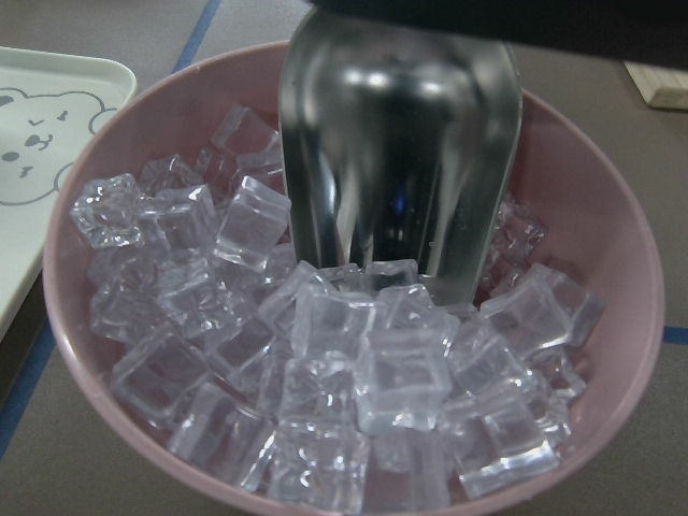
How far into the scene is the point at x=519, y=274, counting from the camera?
8.5 in

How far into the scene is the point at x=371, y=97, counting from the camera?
6.6 in

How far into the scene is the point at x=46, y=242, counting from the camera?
6.0 in

